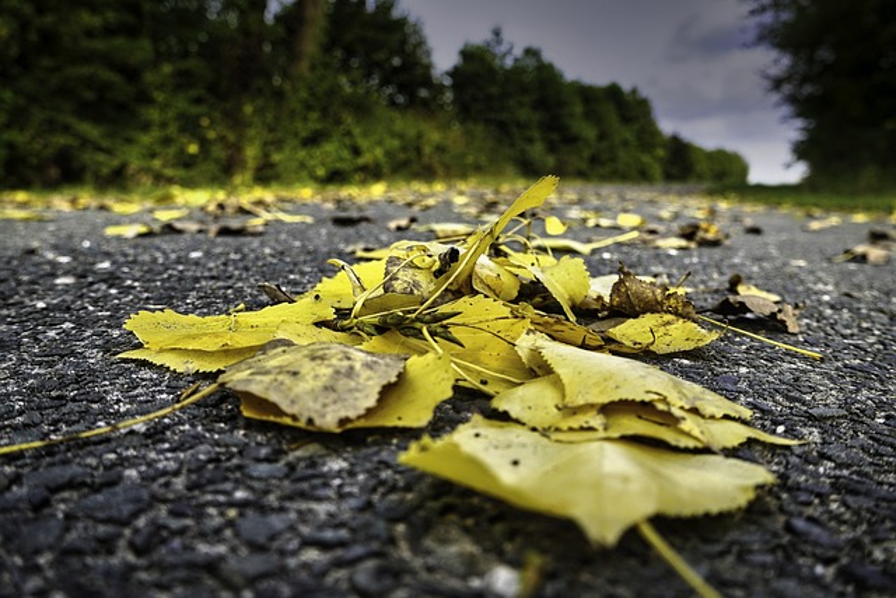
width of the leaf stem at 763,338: 2 mm
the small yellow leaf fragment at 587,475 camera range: 175 mm
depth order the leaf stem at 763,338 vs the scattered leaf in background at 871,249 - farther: the scattered leaf in background
